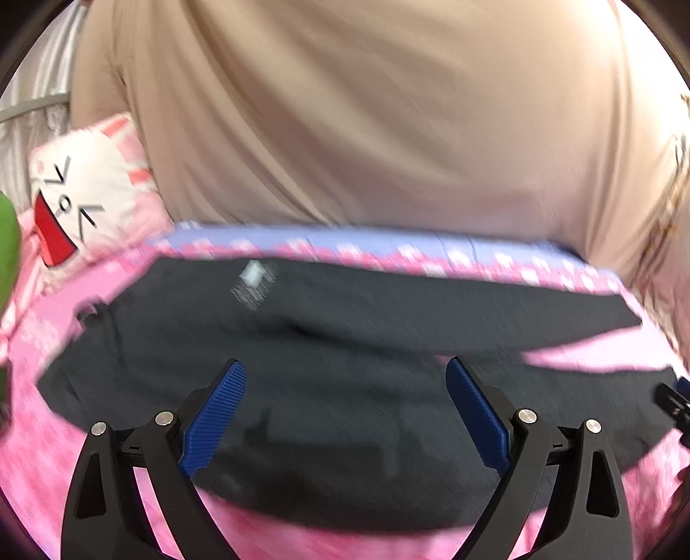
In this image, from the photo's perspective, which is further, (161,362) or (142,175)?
(142,175)

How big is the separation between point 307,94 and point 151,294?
1.172 ft

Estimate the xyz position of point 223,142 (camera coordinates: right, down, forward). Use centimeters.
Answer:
(-22.0, -26.5, 39.2)

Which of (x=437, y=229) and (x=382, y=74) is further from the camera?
(x=437, y=229)

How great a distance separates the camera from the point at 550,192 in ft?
1.227

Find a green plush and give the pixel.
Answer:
(7, 250)

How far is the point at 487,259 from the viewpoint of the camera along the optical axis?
0.436 m

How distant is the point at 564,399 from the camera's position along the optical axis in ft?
0.596

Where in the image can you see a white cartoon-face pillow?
(86,207)

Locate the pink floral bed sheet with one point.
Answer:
[302,539]

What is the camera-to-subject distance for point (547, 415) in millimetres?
171

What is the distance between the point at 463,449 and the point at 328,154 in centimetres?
42.2

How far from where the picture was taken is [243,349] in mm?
222

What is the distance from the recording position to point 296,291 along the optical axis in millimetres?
322

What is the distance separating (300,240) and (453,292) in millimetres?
275

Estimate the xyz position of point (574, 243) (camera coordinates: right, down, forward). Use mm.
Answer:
(554, -113, 467)

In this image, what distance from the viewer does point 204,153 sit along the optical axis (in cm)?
41.0

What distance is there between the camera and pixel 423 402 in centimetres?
19.0

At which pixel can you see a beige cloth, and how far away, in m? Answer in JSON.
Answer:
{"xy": [367, 121], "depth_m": 0.337}

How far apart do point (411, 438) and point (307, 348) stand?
0.114m

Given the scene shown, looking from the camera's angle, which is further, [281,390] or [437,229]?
[437,229]
